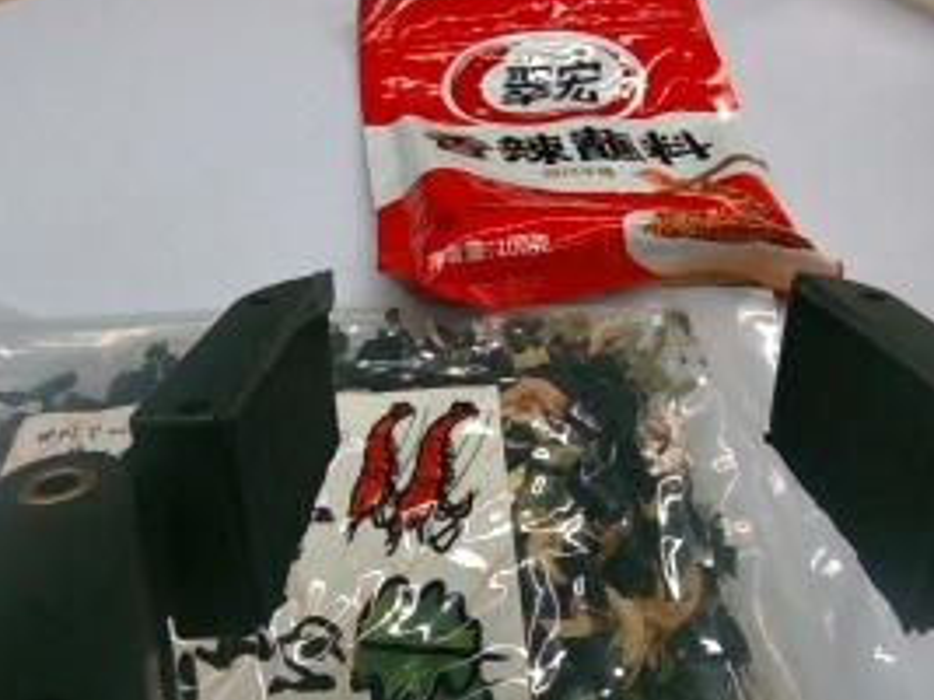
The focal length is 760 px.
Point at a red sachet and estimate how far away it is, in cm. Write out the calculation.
Position in the image: (554, 117)
Endpoints: (366, 144), (736, 115)
Size in pixels = √((736 − 366)² + (144 − 115)²) = 371 px
True size ≈ 15.1 cm
Depth = focal length × true size ÷ size in pixels = 760 × 15.1 ÷ 371 = 30.9 cm
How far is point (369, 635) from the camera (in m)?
0.150
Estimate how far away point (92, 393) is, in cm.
20.4
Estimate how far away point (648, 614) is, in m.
0.157
